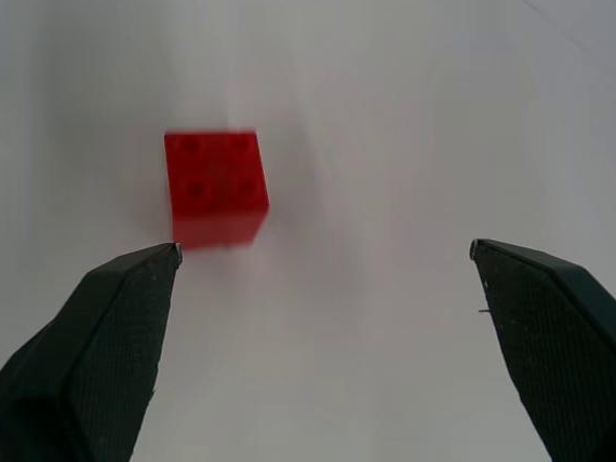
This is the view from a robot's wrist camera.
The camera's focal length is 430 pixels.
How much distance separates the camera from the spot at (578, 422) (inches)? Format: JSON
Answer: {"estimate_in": 2.6}
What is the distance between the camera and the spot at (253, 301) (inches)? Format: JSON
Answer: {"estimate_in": 6.5}
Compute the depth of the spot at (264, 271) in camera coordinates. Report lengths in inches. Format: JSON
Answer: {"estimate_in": 6.7}
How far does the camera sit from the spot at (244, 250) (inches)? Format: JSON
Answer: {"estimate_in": 6.7}
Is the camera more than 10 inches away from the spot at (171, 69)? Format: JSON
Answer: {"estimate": false}
